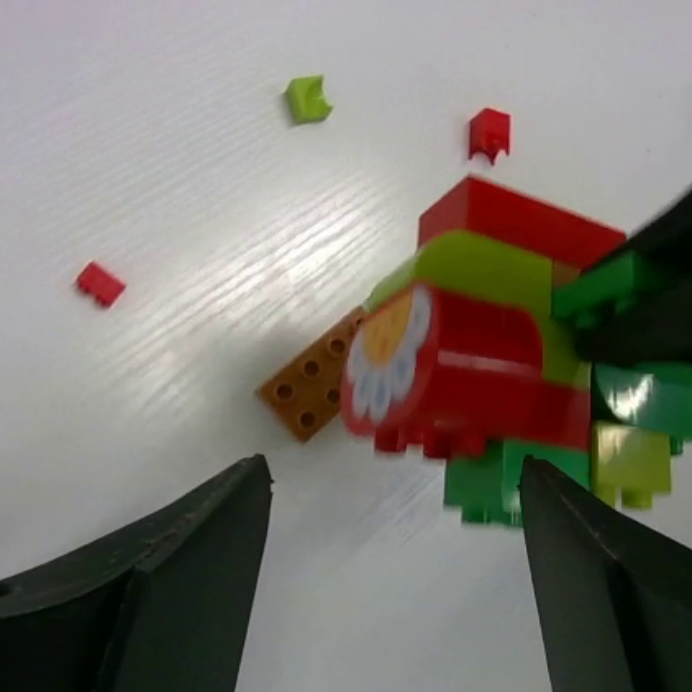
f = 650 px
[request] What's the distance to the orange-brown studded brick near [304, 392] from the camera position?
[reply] ~28.6cm.
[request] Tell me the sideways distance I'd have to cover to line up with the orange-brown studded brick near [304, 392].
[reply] Left 4.4cm.
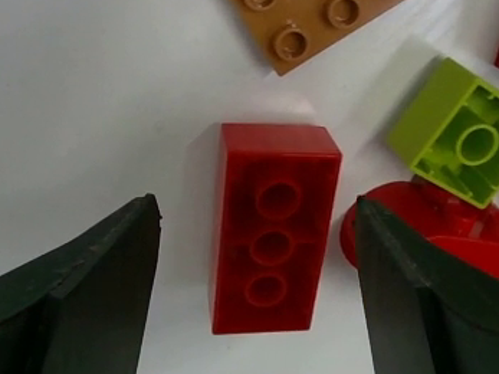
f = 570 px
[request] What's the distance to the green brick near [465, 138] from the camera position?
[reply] ~16.7cm.
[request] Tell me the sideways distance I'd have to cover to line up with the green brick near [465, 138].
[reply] Right 6.2cm.
